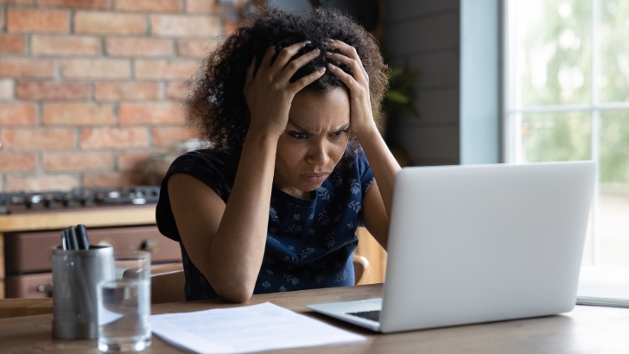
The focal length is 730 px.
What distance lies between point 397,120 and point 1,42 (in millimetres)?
1596

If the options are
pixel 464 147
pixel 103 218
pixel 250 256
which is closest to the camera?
pixel 250 256

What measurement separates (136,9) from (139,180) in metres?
0.67

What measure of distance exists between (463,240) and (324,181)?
0.67 metres

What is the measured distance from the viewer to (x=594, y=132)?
2516 mm

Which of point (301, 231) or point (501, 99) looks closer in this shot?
point (301, 231)

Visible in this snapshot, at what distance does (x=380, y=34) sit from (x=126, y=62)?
1.07 meters

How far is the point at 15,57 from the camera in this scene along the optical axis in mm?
2674

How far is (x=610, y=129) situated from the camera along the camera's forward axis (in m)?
2.46

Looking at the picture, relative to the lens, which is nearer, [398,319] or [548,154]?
[398,319]

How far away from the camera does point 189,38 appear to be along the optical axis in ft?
9.70

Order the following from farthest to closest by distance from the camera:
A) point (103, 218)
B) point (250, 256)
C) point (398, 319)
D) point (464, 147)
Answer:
point (464, 147) → point (103, 218) → point (250, 256) → point (398, 319)

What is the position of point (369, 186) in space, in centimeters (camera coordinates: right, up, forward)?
(12, -2, 161)

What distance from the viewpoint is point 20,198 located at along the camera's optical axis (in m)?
2.50

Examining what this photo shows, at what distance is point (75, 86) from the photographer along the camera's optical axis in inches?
109

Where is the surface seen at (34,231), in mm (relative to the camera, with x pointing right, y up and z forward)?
(-884, -173, 2293)

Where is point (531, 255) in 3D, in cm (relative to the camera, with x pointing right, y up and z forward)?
(29, -11, 98)

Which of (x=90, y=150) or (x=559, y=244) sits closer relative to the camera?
(x=559, y=244)

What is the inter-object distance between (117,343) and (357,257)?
97cm

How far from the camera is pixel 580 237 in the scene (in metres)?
1.02

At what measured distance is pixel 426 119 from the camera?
2945 mm

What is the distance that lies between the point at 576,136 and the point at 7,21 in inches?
82.7

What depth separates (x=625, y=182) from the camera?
242cm
